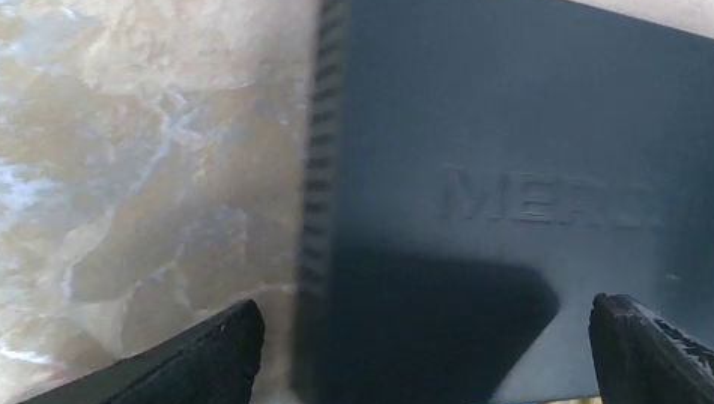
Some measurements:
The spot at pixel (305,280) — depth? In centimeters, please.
15.2 centimeters

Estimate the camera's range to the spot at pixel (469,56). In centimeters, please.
14.1 centimeters

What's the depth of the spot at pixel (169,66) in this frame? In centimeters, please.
14.8 centimeters

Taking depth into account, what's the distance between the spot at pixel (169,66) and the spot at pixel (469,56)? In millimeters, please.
65 millimeters

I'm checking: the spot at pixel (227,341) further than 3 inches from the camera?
yes

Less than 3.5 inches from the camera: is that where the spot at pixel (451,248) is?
no

